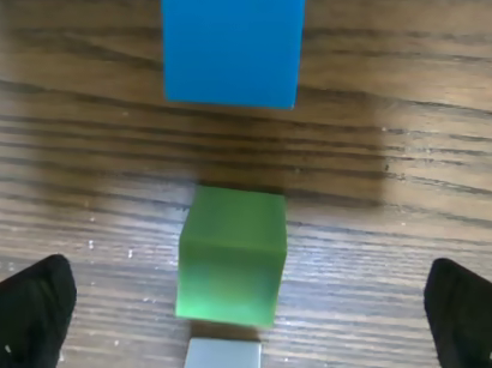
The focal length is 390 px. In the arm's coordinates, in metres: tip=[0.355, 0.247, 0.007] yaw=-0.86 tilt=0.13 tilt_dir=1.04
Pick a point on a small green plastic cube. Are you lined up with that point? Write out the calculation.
Small green plastic cube: at (232, 259)
Where the gripper would land: (249, 276)
Error right in the picture ≈ -0.004 m
Error up in the picture ≈ 0.006 m
Picture right, in the arm's axes = (cos(yaw), sin(yaw)) = (cos(-0.86), sin(-0.86)) = (0.652, -0.758)
Picture up, in the arm's axes = (-sin(yaw), cos(yaw)) = (0.758, 0.652)
Move = error right × picture right + error up × picture up = -0.004 × (0.652, -0.758) + 0.006 × (0.758, 0.652) = (0.002, 0.007) m
Target = tip + move = (0.355, 0.247) + (0.002, 0.007) = (0.357, 0.254) m
Distance to move = √(0.002² + 0.007²) = 0.007 m
Lined up (within 0.02 m)? 0.007 < 0.02, so yes
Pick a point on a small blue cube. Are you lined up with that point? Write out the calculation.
Small blue cube: at (232, 2)
Where the gripper would land: (249, 276)
Error right in the picture ≈ -0.004 m
Error up in the picture ≈ 0.064 m
Picture right, in the arm's axes = (cos(yaw), sin(yaw)) = (cos(-0.86), sin(-0.86)) = (0.652, -0.758)
Picture up, in the arm's axes = (-sin(yaw), cos(yaw)) = (0.758, 0.652)
Move = error right × picture right + error up × picture up = -0.004 × (0.652, -0.758) + 0.064 × (0.758, 0.652) = (0.046, 0.045) m
Target = tip + move = (0.355, 0.247) + (0.046, 0.045) = (0.401, 0.292) m
Distance to move = √(0.046² + 0.045²) = 0.064 m
Lined up (within 0.02 m)? 0.064 ≥ 0.02, so no
